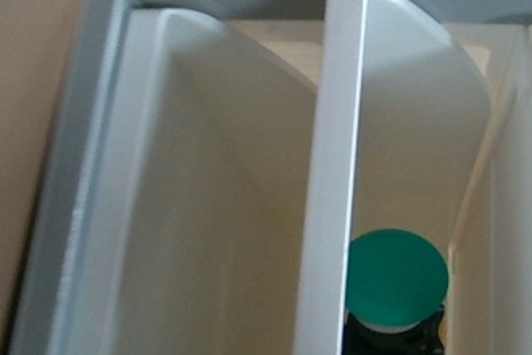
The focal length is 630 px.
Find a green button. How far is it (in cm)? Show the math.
Pixel: (397, 276)
Edges: (396, 229), (396, 326)
Span in the image = 326 - 229 = 97 px
Actual span ≈ 3.2 cm
Depth = focal length × actual span / span in the image = 630 × 3.2 / 97 = 20.8 cm
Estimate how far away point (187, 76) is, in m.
0.217
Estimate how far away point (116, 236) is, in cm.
18.1
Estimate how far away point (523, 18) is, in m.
0.206
